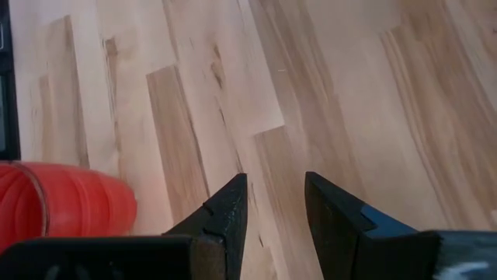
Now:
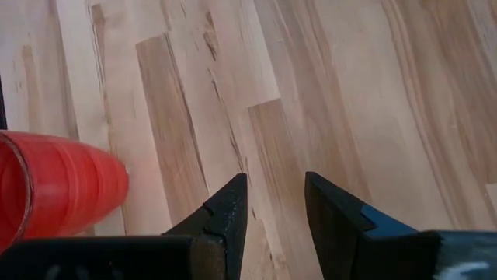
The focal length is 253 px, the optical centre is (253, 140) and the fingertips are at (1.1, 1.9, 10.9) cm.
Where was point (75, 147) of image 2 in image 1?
[87, 174]
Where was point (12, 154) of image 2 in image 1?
[28, 182]
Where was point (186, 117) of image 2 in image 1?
[194, 144]
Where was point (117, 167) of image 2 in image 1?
[126, 192]
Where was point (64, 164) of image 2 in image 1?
[76, 190]
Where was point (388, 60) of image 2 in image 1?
[387, 88]
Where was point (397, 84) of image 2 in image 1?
[397, 110]
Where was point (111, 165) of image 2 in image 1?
[120, 189]
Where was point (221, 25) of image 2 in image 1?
[227, 57]
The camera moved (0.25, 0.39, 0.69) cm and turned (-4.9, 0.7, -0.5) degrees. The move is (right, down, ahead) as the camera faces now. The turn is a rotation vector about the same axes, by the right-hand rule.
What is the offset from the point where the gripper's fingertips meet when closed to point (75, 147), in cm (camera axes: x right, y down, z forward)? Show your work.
Match in image 1: (87, 174)
Lens distortion: small
Corrected for the turn = (87, 174) rotated by (4.9, -0.7, 0.5) degrees = (84, 151)
Shift in x = 84 - 75 = 9 px, too small to triangulate
Estimated depth ≈ 20.0 cm
Right of the camera = (x - centre x) · depth / focal length = (75 - 253) · 20.0 / 253 = -14.1 cm
Down from the camera = (y - centre y) · depth / focal length = (147 - 140) · 20.0 / 253 = 0.6 cm
From the fingertips = (right, down, depth) - fingertips = (-14.1, 0.6, 20.0) - (1.1, 1.9, 10.9) = (-15.2, -1.3, 9.1) cm
Is that point where the fingertips would close? no
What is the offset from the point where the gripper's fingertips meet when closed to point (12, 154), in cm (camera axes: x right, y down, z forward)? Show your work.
Match in image 1: (28, 182)
Lens distortion: small
Corrected for the turn = (28, 182) rotated by (4.9, -0.7, 0.5) degrees = (24, 158)
Shift in x = 24 - 12 = 12 px
Pixels from centre = 24 - 253 = -229 px
Depth = (focal length · move right - pixels from centre · move ahead) / shift = (253 · 0.25 - (-229) · 0.69) / 12 = (63.25 - (-158.01)) / 12 = 221.26 / 12 = 18.4 cm
Right of the camera ≈ -17.8 cm
Down from the camera ≈ 1.0 cm
From the fingertips = (right, down, depth) - fingertips = (-17.8, 1.0, 18.4) - (1.1, 1.9, 10.9) = (-18.9, -0.9, 7.5) cm
Is that point where the fingertips would close? no
